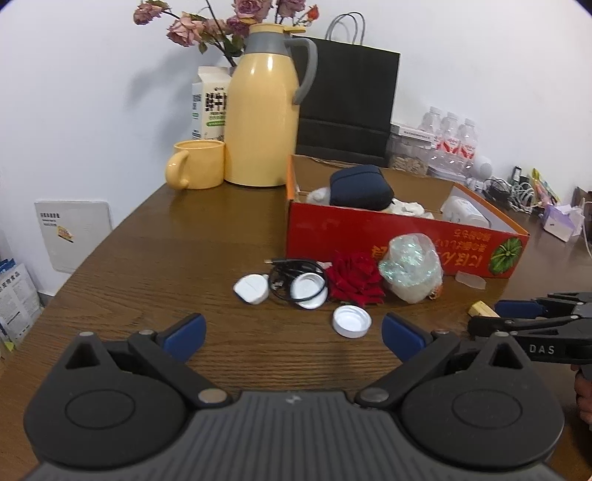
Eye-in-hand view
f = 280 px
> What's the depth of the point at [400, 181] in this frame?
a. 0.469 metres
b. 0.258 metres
a. 0.469 metres
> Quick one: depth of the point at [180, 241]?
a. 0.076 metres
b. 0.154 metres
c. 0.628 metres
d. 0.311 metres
d. 0.311 metres
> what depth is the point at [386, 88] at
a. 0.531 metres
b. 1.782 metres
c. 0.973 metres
a. 0.531 metres
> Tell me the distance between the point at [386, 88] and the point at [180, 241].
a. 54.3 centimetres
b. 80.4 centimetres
a. 54.3 centimetres
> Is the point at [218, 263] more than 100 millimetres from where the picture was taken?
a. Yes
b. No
a. Yes
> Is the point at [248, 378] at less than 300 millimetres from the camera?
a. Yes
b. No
a. Yes
